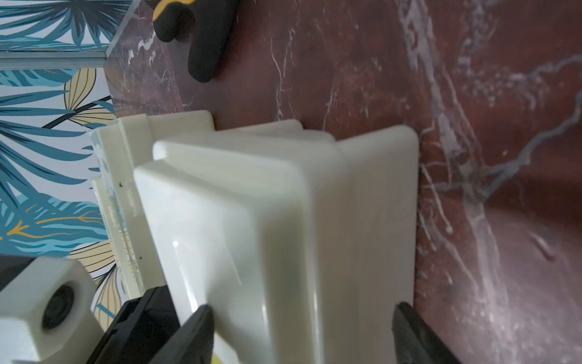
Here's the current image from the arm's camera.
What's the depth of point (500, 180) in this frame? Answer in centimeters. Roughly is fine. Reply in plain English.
The camera is separated from point (500, 180) by 10 cm.
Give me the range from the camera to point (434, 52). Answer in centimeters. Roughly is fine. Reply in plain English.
The distance from the camera to point (434, 52) is 10 cm.
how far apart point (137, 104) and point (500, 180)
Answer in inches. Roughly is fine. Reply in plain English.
From point (137, 104) to point (500, 180) it is 21 in.
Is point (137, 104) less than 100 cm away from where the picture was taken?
Yes
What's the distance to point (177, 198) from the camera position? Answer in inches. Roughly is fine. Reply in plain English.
Looking through the camera, point (177, 198) is about 4 in away.
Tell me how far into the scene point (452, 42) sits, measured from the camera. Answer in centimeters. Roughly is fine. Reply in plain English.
Point (452, 42) sits 10 cm from the camera.
